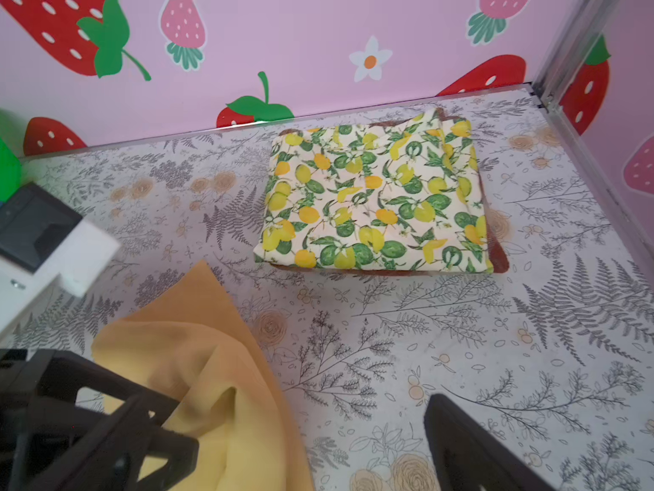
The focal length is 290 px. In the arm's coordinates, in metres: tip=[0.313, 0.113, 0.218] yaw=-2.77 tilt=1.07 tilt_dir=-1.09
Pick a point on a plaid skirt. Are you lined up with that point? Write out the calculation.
Plaid skirt: at (499, 261)
Spot straight below the gripper: (326, 440)
Offset right in the picture ≈ 0.189 m
Offset up in the picture ≈ 0.141 m
Picture right, in the arm's axes = (cos(yaw), sin(yaw)) = (cos(-2.77), sin(-2.77)) = (-0.932, -0.363)
Picture up, in the arm's axes = (-sin(yaw), cos(yaw)) = (0.363, -0.932)
Move = offset right × picture right + offset up × picture up = 0.189 × (-0.932, -0.363) + 0.141 × (0.363, -0.932) = (-0.125, -0.200) m
Goal = tip + move = (0.313, 0.113) + (-0.125, -0.200) = (0.188, -0.087) m
Distance to move = √((-0.125)² + (-0.200)²) = 0.236 m
Lined up (within 0.02 m)? 0.236 ≥ 0.02, so no
